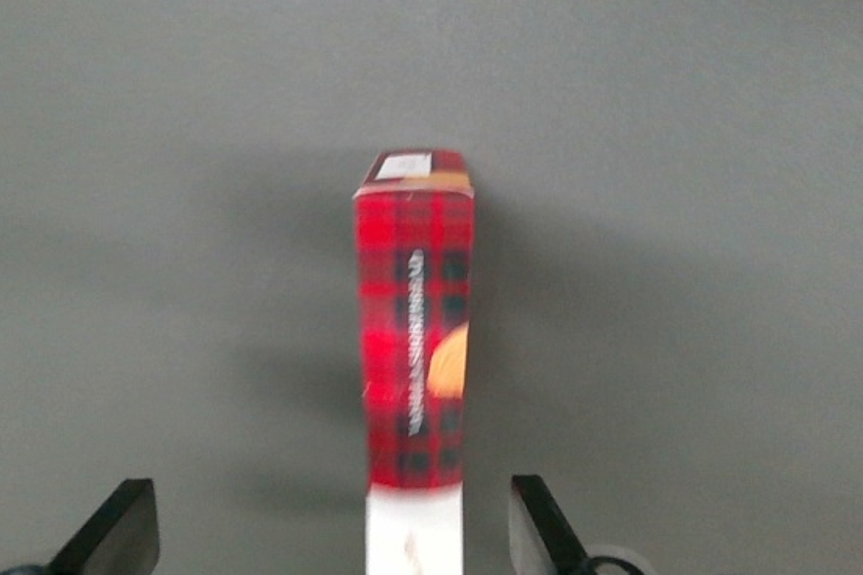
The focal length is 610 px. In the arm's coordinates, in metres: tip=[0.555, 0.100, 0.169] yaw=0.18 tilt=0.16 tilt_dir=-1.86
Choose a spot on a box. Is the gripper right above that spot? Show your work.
Box: pixel (416, 192)
Going straight down, the gripper lands at: (354, 364)
Offset right in the image ~ 0.023 m
Offset up in the image ~ 0.066 m
Image right, in the arm's axes = (cos(yaw), sin(yaw)) = (cos(0.18), sin(0.18)) = (0.984, 0.179)
Image up, in the arm's axes = (-sin(yaw), cos(yaw)) = (-0.179, 0.984)
Move = offset right * image right + offset up * image up = 0.023 * (0.984, 0.179) + 0.066 * (-0.179, 0.984) = (0.011, 0.069) m
Target = tip + move = (0.555, 0.100) + (0.011, 0.069) = (0.566, 0.169) m
Distance to move = sqrt(0.011**2 + 0.069**2) = 0.070 m
Lined up (within 0.02 m)? 0.070 >= 0.02, so no
